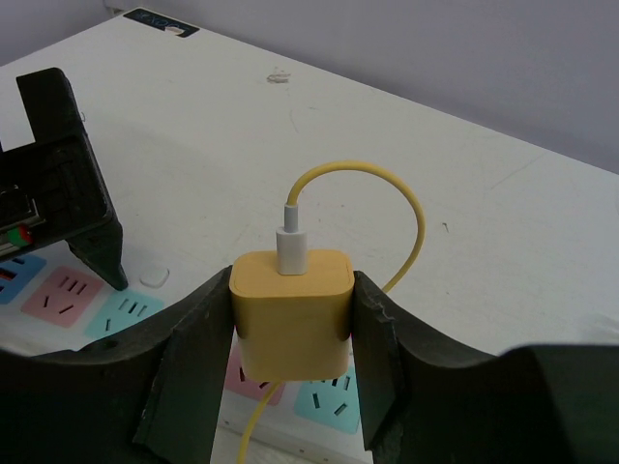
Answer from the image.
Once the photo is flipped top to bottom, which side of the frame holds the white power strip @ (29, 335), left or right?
left

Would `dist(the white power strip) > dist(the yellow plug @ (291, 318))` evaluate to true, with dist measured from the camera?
yes

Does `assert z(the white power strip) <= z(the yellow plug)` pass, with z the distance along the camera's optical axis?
no

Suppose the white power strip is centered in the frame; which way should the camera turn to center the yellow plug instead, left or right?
right

